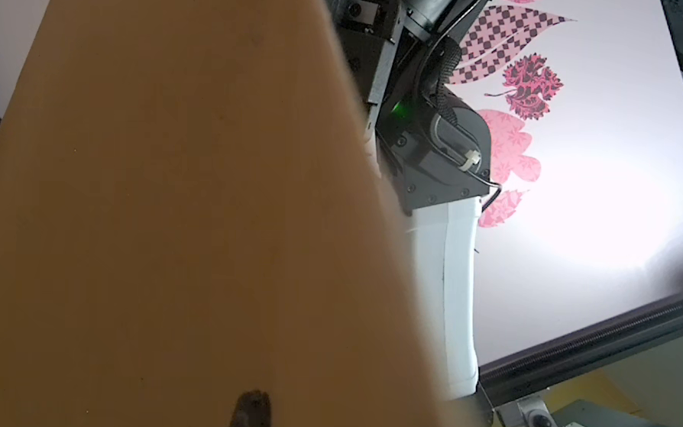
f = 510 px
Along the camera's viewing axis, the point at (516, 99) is 75.5 centimeters out.
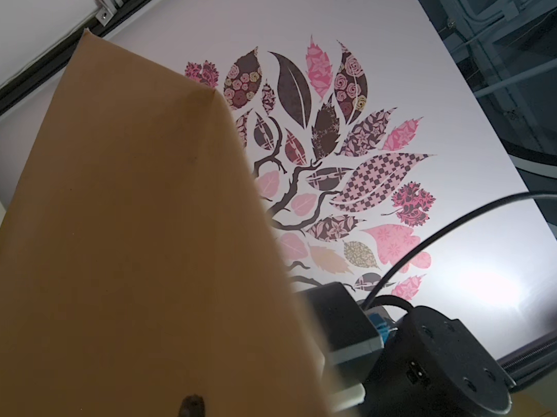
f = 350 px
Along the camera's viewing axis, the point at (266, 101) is 74.9 centimeters out.
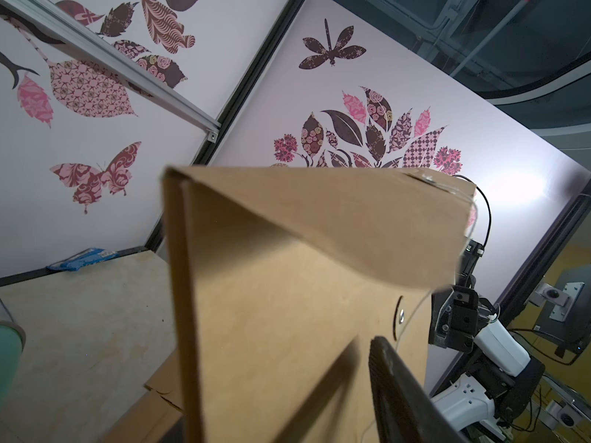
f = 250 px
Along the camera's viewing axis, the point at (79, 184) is 52.5 centimeters out.
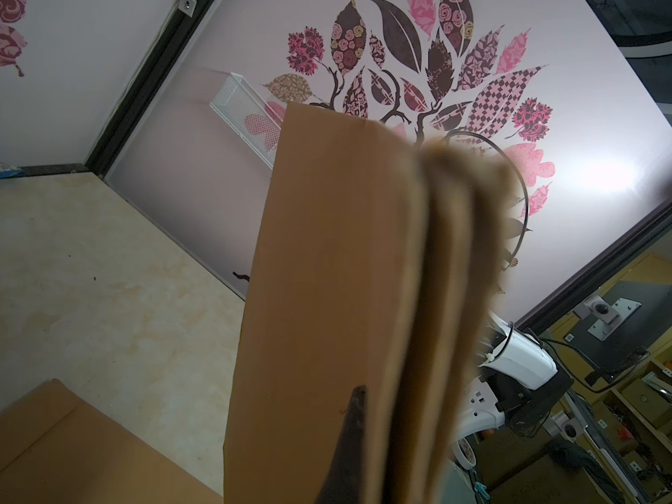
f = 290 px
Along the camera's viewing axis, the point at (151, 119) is 68.5 centimeters out.
